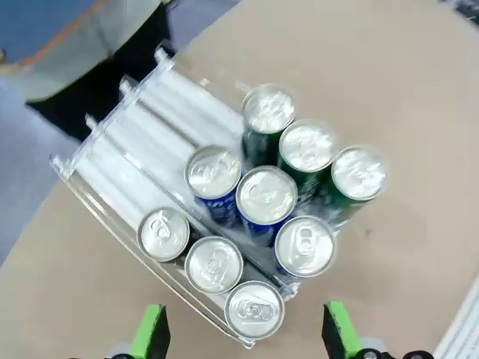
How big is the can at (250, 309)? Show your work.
Actual size ≈ 5.2 cm
Endpoints: (224, 309), (284, 309)
Apparent size = 284 - 224 = 60 px
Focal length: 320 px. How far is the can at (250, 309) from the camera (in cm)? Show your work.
Distance from the camera = focal length * actual size / apparent size = 320 * 5.2 / 60 = 27.7 cm
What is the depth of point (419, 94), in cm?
44.5
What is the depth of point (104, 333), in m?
0.38
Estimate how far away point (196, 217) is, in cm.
41.0
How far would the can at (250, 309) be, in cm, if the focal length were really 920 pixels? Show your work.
Distance from the camera = focal length * actual size / apparent size = 920 * 5.2 / 60 = 79.7 cm
